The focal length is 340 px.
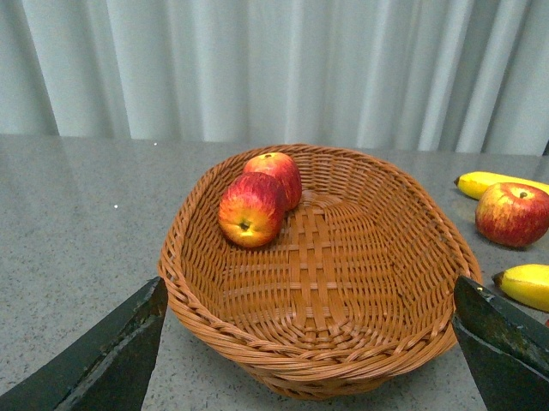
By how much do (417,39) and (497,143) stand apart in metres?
0.261

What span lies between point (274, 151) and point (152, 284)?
36.8cm

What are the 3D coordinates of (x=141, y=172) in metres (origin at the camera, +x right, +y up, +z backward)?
(-0.207, 0.060, -0.536)

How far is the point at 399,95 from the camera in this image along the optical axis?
63.7 cm

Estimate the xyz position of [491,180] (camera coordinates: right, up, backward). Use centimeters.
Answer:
(29.3, 4.1, -45.9)

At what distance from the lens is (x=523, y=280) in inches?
11.58

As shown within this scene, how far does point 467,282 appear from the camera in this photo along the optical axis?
0.304 ft

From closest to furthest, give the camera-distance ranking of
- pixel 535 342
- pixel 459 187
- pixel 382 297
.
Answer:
pixel 535 342, pixel 382 297, pixel 459 187

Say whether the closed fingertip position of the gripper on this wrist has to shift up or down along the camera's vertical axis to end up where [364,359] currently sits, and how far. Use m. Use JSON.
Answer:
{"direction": "down", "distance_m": 0.055}

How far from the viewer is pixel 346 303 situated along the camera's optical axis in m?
0.286

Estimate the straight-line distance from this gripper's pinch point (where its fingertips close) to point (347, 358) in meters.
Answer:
0.096

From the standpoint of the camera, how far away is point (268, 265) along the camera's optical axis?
1.073 feet

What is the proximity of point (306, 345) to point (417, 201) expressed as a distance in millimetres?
185

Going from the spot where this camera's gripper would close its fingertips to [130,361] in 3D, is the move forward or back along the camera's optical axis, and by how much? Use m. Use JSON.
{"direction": "back", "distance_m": 0.023}

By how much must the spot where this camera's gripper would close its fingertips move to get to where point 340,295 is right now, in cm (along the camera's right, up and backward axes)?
(4.8, -5.2, -19.2)

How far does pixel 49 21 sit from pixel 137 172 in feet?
1.062

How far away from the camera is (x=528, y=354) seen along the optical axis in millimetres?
72

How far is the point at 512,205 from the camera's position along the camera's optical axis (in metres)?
0.353

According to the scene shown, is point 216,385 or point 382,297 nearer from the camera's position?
point 216,385

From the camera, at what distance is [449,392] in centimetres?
22.9

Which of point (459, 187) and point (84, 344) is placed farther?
point (459, 187)

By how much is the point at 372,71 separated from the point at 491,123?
0.866ft

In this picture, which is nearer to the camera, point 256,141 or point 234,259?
point 234,259

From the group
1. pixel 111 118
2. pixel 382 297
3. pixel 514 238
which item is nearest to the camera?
pixel 382 297

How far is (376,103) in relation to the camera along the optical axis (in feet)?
2.048

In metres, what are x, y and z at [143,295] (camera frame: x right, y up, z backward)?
(-0.033, -0.022, -0.087)

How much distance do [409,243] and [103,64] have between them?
648 millimetres
